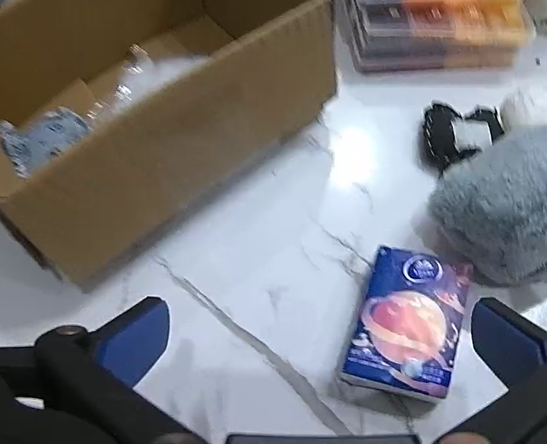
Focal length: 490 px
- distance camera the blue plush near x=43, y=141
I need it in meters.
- Depth: 0.292 meters.
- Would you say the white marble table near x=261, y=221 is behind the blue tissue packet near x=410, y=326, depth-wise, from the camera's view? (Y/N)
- Y
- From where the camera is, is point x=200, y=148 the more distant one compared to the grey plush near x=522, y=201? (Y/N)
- Y
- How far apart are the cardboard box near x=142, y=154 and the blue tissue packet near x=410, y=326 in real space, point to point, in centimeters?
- Best guess: 15.2 centimeters.
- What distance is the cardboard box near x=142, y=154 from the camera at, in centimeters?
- Approximately 22.8 centimeters.
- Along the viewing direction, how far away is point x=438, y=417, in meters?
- Approximately 0.224 meters.
